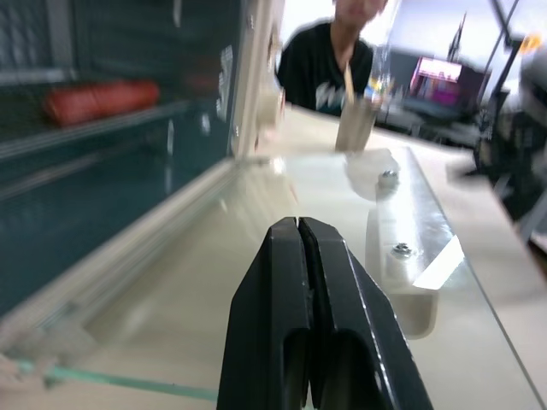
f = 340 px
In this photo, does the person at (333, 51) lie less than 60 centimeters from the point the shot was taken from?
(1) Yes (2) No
2
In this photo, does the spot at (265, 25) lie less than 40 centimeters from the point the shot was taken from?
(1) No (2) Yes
2
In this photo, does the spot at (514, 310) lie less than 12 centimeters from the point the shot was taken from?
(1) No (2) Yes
1
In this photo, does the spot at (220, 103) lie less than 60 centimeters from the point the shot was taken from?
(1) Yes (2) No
1
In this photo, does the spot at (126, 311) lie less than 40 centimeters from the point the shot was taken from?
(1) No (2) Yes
2
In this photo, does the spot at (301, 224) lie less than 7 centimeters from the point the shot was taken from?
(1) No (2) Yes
1
